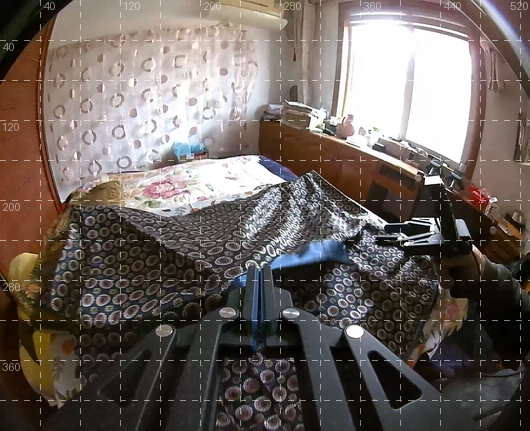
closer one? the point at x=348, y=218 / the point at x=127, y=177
The point at x=348, y=218
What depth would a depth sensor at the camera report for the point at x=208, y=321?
0.071 m
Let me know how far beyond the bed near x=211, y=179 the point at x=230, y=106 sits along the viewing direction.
0.792 m
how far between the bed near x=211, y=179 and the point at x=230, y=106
1.264 m
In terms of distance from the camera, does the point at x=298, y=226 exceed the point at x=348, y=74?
Nope
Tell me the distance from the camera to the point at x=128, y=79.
1.175 m
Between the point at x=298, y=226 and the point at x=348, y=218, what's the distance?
0.124 m
